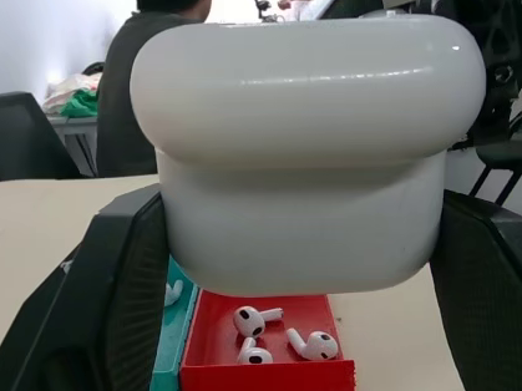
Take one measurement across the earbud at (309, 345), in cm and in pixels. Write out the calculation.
Real span: about 2.6 cm
Edge pixels: (290, 343), (338, 348)
Span in the image = sqrt((338 - 290)^2 + (348 - 343)^2) = 48 px
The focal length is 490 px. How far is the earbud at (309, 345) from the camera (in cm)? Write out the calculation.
Depth = focal length * real span / span in the image = 490 * 2.6 / 48 = 26.5 cm
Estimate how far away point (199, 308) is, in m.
0.277
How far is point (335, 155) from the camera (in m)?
0.078
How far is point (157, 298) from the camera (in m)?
0.085
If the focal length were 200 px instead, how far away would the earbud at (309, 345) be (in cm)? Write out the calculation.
Depth = focal length * real span / span in the image = 200 * 2.6 / 48 = 10.8 cm
